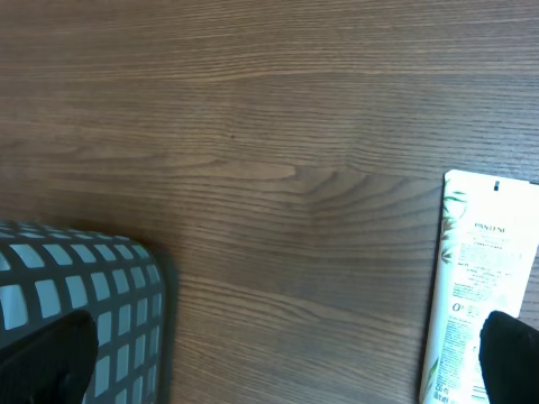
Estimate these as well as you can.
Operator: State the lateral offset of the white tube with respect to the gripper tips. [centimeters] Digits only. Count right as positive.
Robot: +16.5
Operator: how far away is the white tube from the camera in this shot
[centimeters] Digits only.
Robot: 27.9
